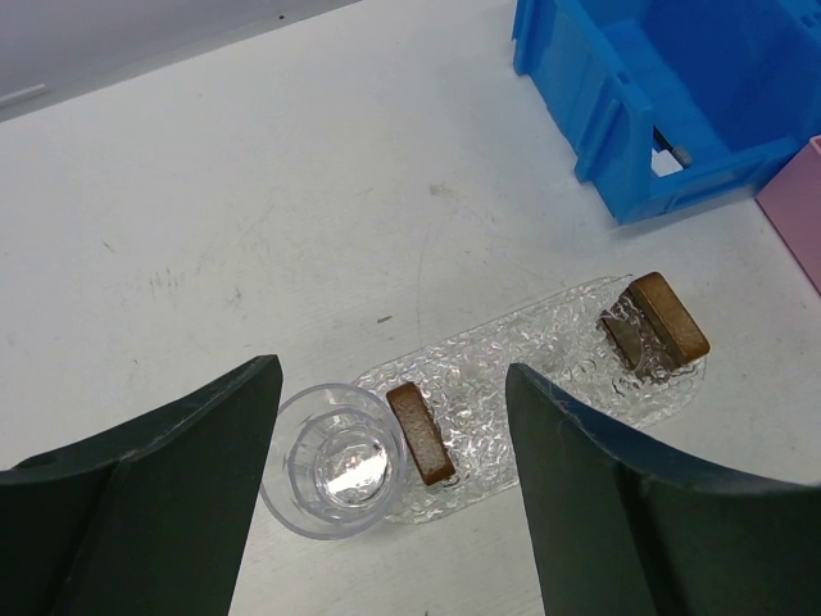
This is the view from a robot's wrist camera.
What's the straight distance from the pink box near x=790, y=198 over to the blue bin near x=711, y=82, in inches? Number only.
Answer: 5.0
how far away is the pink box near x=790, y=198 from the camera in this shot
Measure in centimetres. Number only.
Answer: 38.8
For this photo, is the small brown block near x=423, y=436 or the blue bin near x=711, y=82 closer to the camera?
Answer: small brown block
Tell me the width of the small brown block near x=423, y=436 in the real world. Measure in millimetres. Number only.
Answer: 19
